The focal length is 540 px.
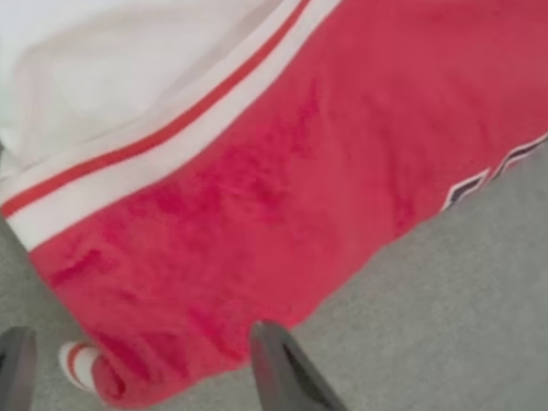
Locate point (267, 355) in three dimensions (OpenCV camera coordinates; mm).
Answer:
(-1, 26, 94)

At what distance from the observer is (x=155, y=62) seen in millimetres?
171

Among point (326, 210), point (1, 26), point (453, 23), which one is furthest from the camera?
point (453, 23)

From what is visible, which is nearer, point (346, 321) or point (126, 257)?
point (126, 257)

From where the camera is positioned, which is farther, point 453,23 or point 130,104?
point 453,23

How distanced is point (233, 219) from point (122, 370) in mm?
58

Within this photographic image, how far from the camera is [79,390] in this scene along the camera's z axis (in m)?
0.153

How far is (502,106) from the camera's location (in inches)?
10.20

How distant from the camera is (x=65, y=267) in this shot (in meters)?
0.148

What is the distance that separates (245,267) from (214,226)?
1.6 cm

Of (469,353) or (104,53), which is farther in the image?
(469,353)

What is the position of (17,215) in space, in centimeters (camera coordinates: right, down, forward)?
(-7.3, 0.2, 14.6)

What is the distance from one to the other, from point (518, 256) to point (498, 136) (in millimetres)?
52

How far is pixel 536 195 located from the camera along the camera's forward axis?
0.269 metres

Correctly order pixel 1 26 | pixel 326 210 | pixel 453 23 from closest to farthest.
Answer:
pixel 1 26
pixel 326 210
pixel 453 23

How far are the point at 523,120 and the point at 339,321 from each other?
4.95 inches

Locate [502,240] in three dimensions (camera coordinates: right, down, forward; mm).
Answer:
(94, 15, 256)

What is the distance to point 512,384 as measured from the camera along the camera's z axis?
0.802 feet

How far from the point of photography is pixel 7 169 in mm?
149

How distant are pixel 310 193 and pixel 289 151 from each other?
0.016 m

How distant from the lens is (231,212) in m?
0.173

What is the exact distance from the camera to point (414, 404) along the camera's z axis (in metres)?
0.221

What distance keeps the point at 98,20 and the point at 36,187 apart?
53 millimetres
